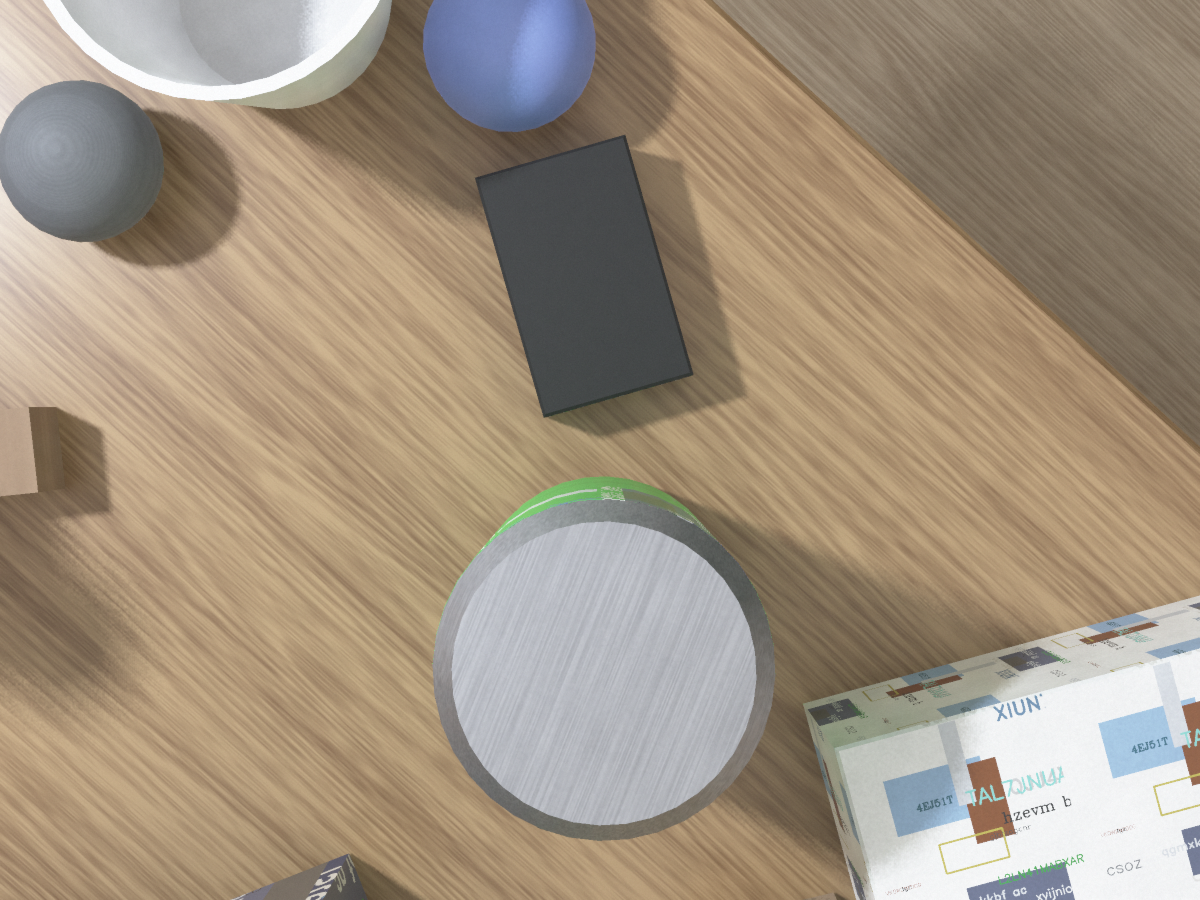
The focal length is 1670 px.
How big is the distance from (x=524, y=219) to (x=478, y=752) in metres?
0.152

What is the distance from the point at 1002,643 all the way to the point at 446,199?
18.7 centimetres

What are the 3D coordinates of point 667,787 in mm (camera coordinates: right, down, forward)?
(13, 64, 319)

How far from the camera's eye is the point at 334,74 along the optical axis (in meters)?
0.391

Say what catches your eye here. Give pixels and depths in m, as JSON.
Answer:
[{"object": "ball", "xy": [80, 161], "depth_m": 0.399}, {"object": "box", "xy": [584, 276], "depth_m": 0.417}]

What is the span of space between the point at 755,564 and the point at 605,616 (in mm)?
128

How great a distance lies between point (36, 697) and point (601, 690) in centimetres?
19.4

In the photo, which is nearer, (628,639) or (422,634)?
(628,639)

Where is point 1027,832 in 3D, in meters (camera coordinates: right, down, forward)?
(0.097, 0.087, 0.381)

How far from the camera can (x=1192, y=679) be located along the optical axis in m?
0.380

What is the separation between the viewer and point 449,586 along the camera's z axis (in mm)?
440

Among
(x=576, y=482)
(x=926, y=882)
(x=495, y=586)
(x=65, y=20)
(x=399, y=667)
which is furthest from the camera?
(x=399, y=667)

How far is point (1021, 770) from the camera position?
381 mm

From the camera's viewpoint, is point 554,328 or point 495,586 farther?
point 554,328

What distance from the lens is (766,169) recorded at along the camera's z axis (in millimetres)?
438

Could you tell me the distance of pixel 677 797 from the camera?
0.319 metres

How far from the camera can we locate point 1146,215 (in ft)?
4.409

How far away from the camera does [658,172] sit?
0.438 meters
